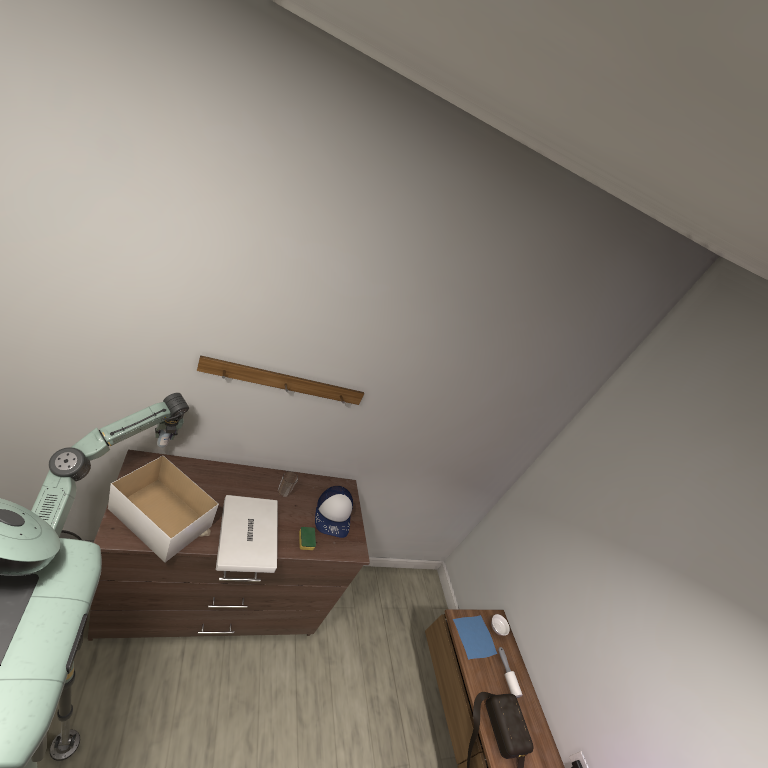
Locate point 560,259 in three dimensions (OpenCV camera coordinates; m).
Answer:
(0.701, -0.494, 1.680)

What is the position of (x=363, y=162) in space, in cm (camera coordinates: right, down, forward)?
(-6.4, -69.5, 132.9)

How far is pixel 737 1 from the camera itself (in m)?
0.11

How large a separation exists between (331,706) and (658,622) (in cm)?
161.8

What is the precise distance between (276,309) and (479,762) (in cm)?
215.4

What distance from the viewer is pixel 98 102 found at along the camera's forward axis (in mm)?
1120

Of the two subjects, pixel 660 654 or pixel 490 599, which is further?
pixel 490 599

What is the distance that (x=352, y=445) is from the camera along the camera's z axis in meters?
2.13

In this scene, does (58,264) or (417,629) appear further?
(417,629)

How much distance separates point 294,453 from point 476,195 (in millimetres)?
1404

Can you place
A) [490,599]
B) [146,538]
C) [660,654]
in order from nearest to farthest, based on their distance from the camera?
[146,538]
[660,654]
[490,599]

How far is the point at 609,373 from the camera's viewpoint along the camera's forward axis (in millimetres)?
2152

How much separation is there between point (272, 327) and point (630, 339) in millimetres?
1660

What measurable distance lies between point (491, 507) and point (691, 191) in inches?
99.43

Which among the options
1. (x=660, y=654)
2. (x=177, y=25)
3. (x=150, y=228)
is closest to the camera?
(x=177, y=25)

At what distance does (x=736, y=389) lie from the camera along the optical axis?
5.417ft

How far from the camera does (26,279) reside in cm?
136.1

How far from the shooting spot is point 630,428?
2.01 m

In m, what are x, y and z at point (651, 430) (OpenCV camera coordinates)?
(1.213, 0.211, 1.918)

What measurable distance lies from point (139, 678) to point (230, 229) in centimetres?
204.7

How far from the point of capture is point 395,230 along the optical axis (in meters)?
1.48

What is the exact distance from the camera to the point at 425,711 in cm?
235.1
